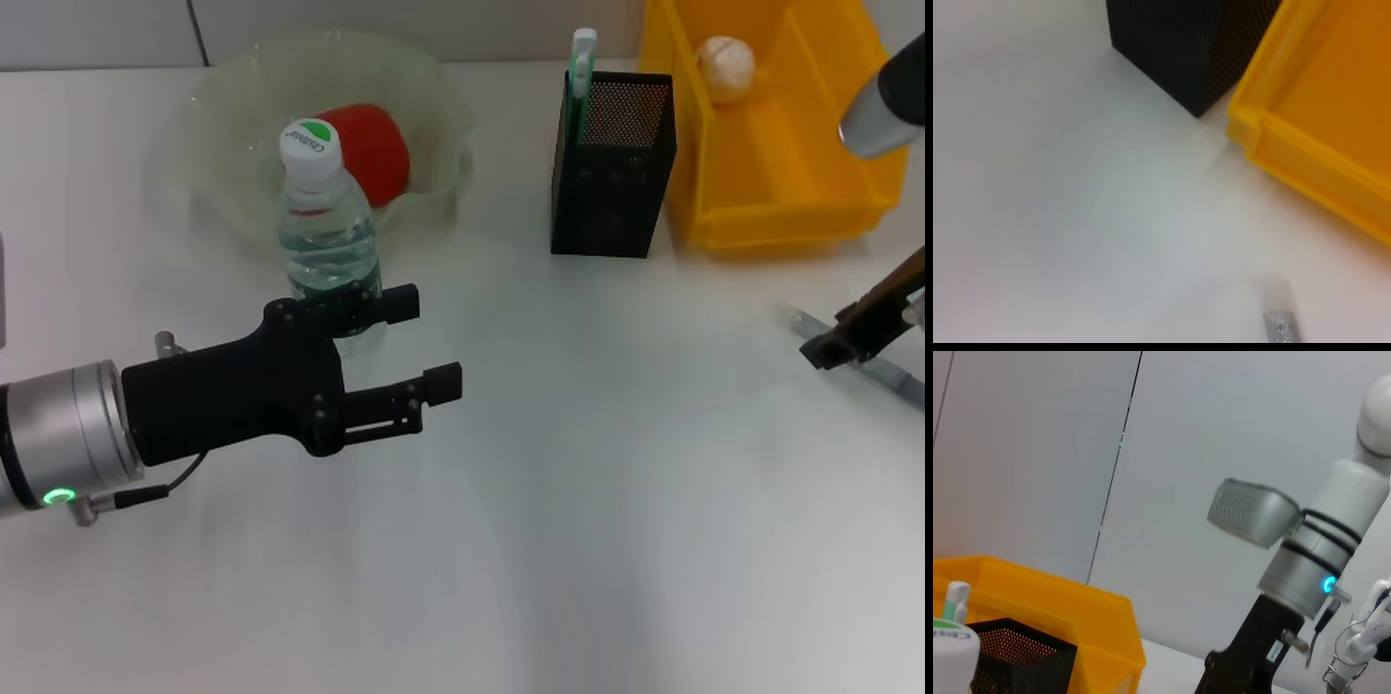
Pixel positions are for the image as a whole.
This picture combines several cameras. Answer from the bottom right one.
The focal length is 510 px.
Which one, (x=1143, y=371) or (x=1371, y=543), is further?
(x=1371, y=543)

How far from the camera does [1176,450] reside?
0.845m

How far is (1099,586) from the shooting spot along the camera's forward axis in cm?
87.6

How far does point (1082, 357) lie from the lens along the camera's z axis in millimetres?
712

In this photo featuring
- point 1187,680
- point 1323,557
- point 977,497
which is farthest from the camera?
point 1187,680

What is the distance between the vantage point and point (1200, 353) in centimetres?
83.8

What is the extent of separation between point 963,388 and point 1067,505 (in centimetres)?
27.2

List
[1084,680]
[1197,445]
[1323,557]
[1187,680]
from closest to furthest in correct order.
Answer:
[1084,680]
[1323,557]
[1187,680]
[1197,445]

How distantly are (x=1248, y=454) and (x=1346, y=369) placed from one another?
186mm

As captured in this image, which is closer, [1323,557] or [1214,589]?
[1323,557]

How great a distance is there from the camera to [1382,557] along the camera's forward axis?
227.1 centimetres

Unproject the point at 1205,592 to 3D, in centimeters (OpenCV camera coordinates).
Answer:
(7.0, 11.3, 82.3)

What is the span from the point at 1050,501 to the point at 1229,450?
0.296 metres

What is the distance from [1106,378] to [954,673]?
68.9cm

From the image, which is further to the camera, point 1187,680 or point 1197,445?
point 1197,445

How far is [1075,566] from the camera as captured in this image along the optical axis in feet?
2.745

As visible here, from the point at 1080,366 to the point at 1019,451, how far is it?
0.551 feet

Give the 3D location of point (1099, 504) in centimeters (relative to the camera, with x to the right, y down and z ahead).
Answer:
(-10.5, -3.0, 86.0)

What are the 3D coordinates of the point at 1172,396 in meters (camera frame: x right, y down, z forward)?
(0.017, -0.210, 0.850)

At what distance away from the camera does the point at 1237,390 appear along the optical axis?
81.7 centimetres

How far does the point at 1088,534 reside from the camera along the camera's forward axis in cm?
85.0

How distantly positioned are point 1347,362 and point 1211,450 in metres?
0.238

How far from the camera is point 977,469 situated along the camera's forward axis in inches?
22.38
